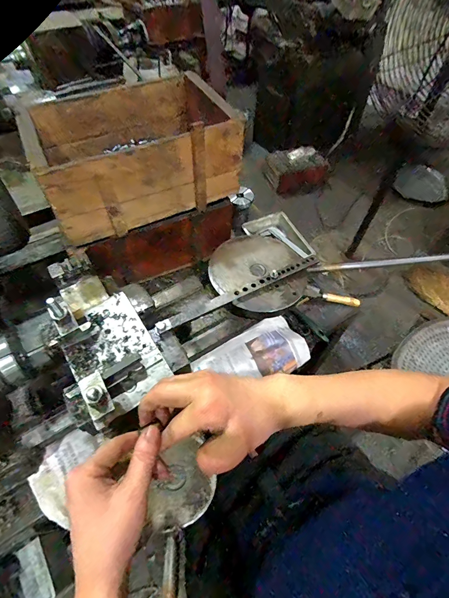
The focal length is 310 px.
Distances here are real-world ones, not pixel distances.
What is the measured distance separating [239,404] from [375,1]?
1.922 m

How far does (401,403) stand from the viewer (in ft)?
1.039

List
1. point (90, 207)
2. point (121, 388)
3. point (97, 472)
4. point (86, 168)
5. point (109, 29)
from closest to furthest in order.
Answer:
1. point (97, 472)
2. point (121, 388)
3. point (86, 168)
4. point (90, 207)
5. point (109, 29)

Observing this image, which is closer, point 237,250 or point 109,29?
point 237,250

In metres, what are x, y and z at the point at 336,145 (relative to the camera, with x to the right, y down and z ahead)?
(0.726, -0.997, 2.042)

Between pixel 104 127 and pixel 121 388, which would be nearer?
pixel 121 388

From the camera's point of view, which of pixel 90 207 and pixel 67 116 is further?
pixel 67 116

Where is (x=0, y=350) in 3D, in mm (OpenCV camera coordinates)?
(-273, 63, 383)

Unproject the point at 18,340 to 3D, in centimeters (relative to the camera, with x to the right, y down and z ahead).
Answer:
(-40.8, 8.2, 62.2)

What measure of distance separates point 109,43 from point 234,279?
3.286 feet

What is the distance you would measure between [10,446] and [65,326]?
17.4 centimetres

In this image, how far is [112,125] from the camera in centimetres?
65.9

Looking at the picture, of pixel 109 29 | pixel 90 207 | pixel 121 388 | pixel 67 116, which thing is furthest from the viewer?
pixel 109 29

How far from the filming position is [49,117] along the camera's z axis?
2.002 feet

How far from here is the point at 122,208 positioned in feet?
1.853

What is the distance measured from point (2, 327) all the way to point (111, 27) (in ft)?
3.449

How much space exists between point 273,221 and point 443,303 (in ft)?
4.295

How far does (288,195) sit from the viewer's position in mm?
2264

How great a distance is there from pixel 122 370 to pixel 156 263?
1.200ft

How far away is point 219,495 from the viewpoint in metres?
0.477

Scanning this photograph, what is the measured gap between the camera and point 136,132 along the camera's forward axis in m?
0.688

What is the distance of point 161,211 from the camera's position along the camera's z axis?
61.8 cm

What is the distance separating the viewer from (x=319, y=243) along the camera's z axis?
202.1 cm
